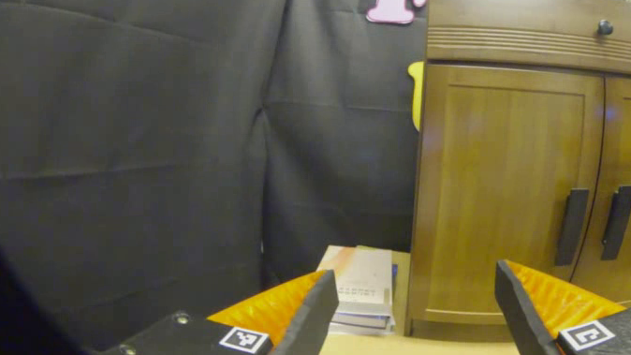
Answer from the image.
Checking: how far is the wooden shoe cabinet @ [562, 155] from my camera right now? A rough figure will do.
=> 35 cm.
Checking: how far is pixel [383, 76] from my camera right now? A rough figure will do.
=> 99 cm.
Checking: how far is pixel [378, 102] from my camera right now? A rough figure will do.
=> 100 cm.
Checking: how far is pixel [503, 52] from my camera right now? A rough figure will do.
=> 36 cm.
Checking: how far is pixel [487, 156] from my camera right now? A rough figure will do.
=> 41 cm.
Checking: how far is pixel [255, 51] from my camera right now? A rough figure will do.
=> 97 cm.
